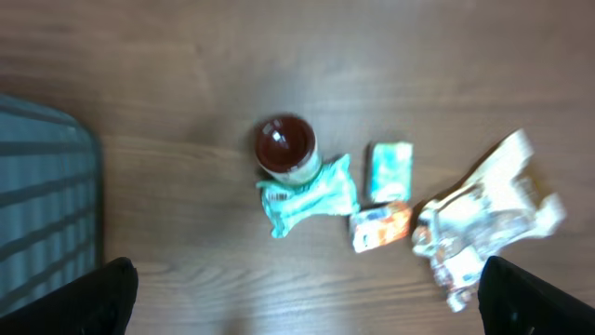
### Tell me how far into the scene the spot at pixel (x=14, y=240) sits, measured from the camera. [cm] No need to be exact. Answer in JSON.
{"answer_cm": 21}

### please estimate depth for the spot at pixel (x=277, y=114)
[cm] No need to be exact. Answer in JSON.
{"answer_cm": 39}

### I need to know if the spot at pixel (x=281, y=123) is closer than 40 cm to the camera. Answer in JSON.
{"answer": true}

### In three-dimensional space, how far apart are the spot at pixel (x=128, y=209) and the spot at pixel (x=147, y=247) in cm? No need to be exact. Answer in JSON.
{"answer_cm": 5}

